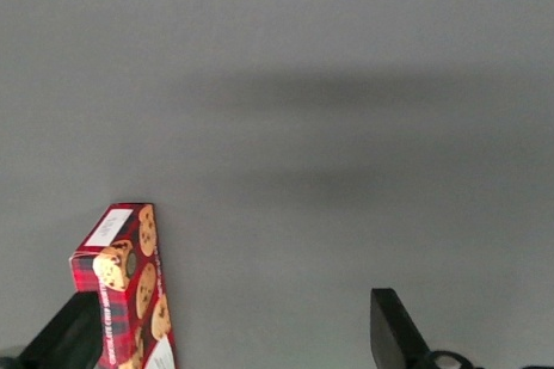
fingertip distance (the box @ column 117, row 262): 22.6cm
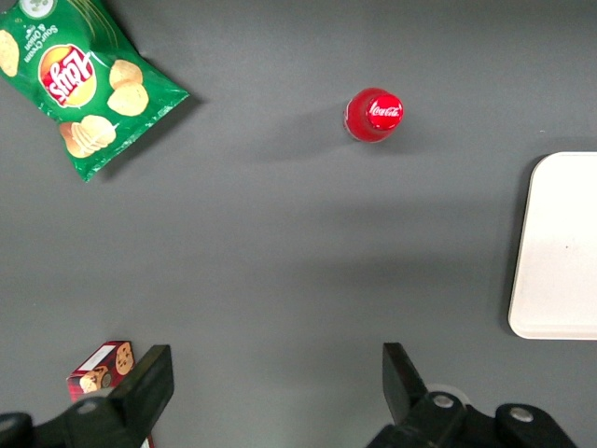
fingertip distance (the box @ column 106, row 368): 44.6cm
